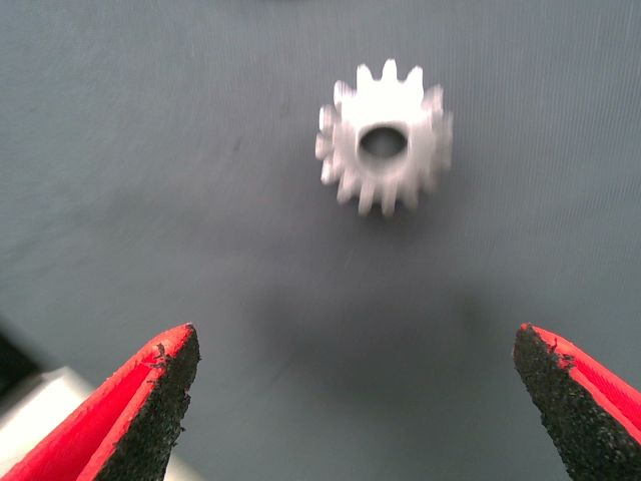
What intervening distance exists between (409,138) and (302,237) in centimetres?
5.9

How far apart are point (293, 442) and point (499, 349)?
0.375 ft

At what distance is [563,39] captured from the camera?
121 mm

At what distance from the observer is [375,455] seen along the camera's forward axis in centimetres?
20.0

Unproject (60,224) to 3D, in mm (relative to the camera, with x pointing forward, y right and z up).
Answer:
(166, -114, 10)

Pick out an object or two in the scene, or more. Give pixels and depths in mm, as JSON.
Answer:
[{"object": "gear", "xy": [386, 140], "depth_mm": 124}]

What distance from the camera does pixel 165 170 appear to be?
151mm

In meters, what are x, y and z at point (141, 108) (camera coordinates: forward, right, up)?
(0.142, -0.067, 0.052)

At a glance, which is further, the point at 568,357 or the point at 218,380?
the point at 218,380

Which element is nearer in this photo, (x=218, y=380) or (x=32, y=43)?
(x=32, y=43)

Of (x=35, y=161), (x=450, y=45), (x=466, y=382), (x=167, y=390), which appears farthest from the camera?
(x=466, y=382)

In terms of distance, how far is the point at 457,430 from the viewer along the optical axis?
0.188 m

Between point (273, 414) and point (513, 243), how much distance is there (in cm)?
14.0

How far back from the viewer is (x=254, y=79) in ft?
0.442

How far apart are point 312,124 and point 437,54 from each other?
0.155 feet

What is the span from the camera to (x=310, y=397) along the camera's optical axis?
18.9 cm

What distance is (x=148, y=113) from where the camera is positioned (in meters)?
0.143

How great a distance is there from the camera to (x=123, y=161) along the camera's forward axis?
15.2 cm
